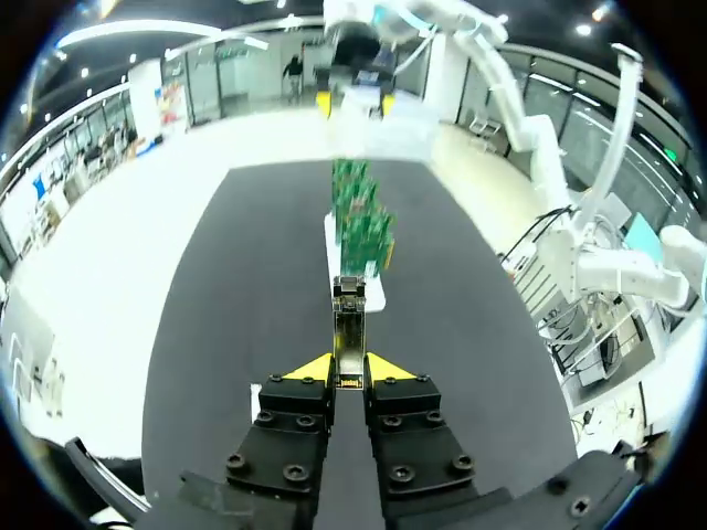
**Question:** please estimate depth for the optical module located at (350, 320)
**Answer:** 11 centimeters

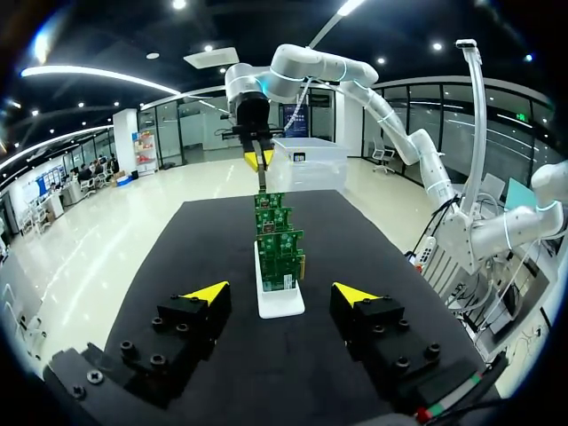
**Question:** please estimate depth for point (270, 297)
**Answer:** 32 centimeters

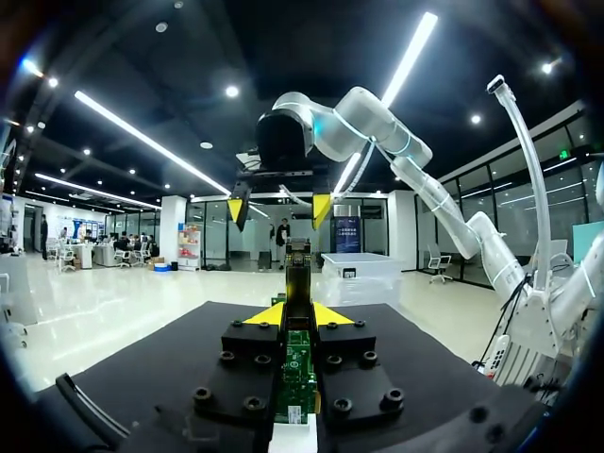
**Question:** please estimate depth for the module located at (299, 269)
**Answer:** 10 centimeters

